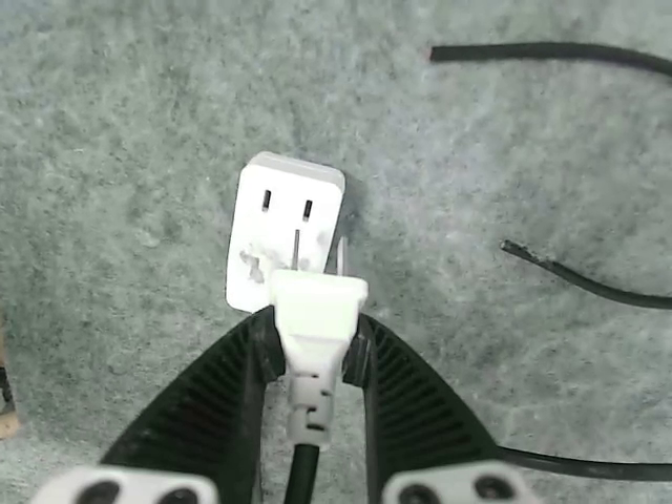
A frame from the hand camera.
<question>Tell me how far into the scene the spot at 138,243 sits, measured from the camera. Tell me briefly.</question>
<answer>The range from the camera to the spot at 138,243 is 0.172 m.</answer>
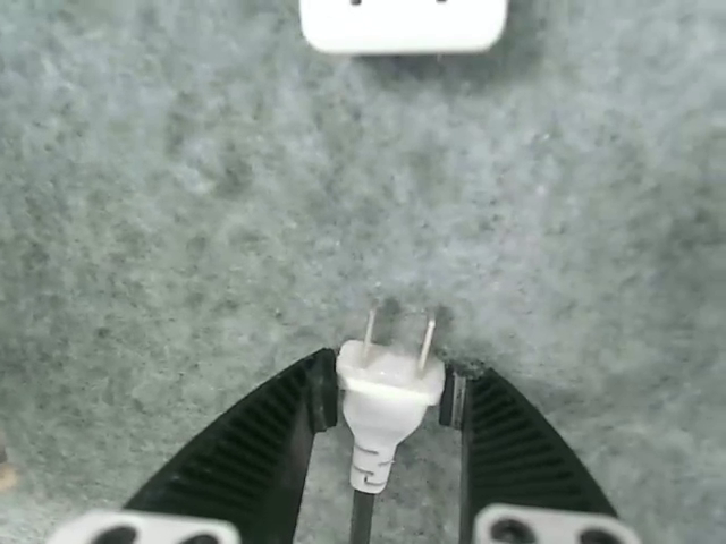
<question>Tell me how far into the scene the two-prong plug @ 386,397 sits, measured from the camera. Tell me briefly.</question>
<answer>The range from the camera to the two-prong plug @ 386,397 is 0.119 m.</answer>
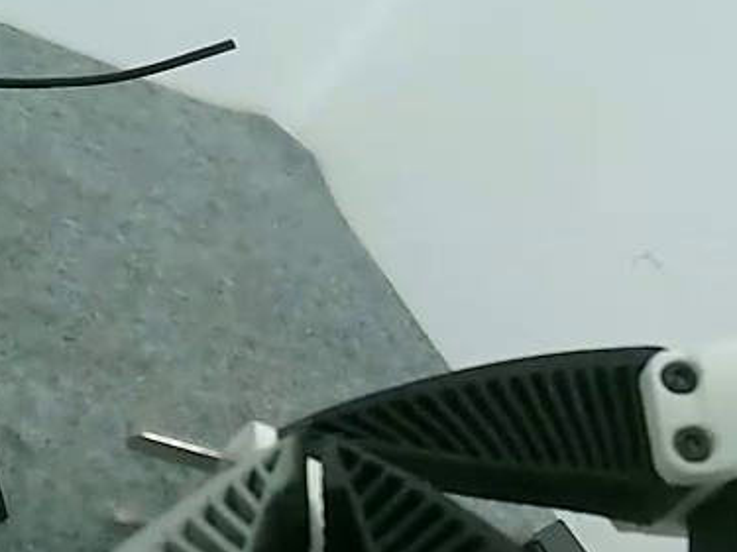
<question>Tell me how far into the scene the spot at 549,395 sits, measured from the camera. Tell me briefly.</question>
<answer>The range from the camera to the spot at 549,395 is 0.131 m.</answer>
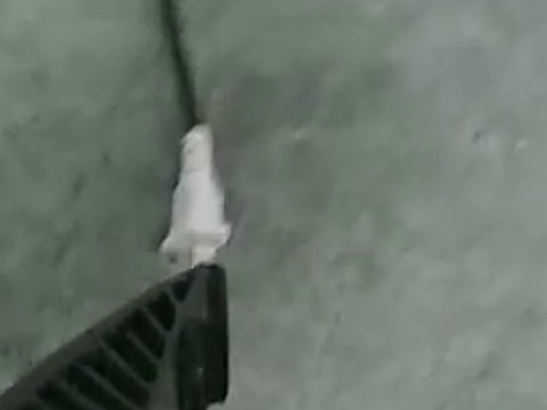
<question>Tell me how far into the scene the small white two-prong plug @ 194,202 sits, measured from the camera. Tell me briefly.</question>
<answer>The range from the camera to the small white two-prong plug @ 194,202 is 0.286 m.</answer>
